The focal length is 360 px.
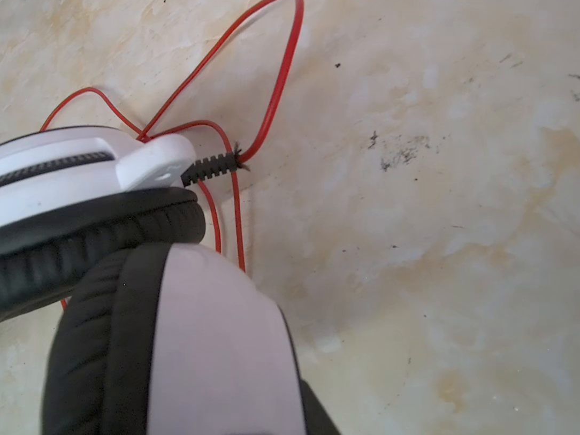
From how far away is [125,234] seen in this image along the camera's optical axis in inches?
3.96

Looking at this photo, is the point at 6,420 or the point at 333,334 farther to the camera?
the point at 6,420

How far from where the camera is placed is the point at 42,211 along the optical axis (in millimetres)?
92

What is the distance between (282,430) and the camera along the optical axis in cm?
6.6

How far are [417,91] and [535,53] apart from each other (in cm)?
5.2

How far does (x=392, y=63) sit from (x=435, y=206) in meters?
0.081

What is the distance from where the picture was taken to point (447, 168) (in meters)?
0.201

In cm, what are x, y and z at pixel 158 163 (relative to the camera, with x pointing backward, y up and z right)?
(-10.4, 1.6, -4.0)

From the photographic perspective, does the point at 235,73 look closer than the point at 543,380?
No

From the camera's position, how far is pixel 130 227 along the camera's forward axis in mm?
102

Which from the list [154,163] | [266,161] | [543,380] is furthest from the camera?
[266,161]

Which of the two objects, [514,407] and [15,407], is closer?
[514,407]

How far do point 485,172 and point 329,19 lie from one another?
0.127 meters

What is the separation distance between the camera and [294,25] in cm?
24.4

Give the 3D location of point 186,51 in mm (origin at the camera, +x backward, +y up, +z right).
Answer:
(-267, 123, -82)

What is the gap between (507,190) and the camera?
0.192 meters

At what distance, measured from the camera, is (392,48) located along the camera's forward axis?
0.726 feet

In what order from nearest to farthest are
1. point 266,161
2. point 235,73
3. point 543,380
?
1. point 543,380
2. point 266,161
3. point 235,73

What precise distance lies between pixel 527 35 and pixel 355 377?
18.1cm

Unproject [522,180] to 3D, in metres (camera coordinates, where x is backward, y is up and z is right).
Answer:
(-0.192, 0.017, 0.103)

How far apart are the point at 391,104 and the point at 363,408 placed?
14.9 cm

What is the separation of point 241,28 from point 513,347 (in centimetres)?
23.5

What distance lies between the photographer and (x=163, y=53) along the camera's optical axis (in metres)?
0.274
